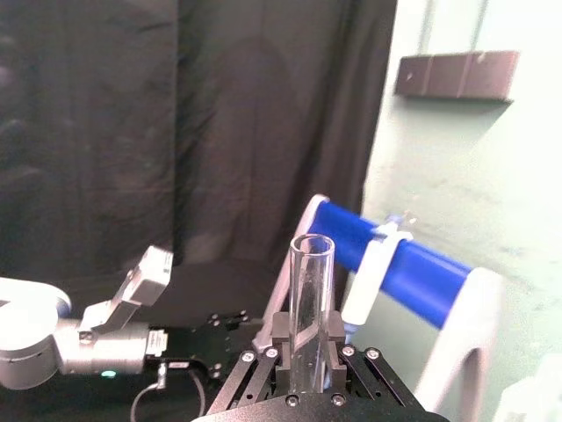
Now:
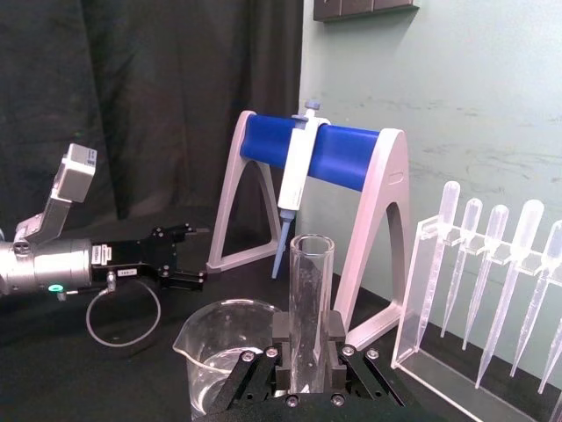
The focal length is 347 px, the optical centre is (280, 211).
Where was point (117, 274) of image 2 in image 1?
[168, 366]
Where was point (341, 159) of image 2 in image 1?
[420, 285]
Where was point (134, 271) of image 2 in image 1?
[186, 364]
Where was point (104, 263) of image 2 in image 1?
[158, 354]
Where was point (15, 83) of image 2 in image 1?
[105, 136]
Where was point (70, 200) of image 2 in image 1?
[140, 303]
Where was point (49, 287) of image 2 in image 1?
[102, 373]
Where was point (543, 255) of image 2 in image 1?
out of view
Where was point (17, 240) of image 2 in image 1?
[83, 328]
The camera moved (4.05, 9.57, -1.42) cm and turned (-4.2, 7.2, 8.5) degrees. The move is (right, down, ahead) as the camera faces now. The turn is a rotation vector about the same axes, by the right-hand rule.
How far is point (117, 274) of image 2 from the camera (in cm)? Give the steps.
Same point in image 1: (168, 366)
Lens distortion: small
Without the rotation = (168, 366) rotated by (4.2, -7.2, -8.5) degrees = (145, 361)
Shift in y = 361 − 274 = 87 px
Pixels from centre = 361 − 211 = 150 px
Depth = (focal length × move down − pixels from centre × move ahead) / shift = (347 × 9.57 − 150 × (-1.42)) / 87 = (3320.79 − (-213)) / 87 = 3533.79 / 87 = 40.6 cm
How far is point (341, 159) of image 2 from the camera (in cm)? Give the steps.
Same point in image 1: (420, 285)
Lens distortion: small
Without the rotation = (420, 285) rotated by (4.2, -7.2, -8.5) degrees = (377, 239)
Shift in y = 239 − 159 = 80 px
Pixels from centre = 239 − 211 = 28 px
Depth = (focal length × move down − pixels from centre × move ahead) / shift = (347 × 9.57 − 28 × (-1.42)) / 80 = (3320.79 − (-39.76)) / 80 = 3360.55 / 80 = 42.0 cm
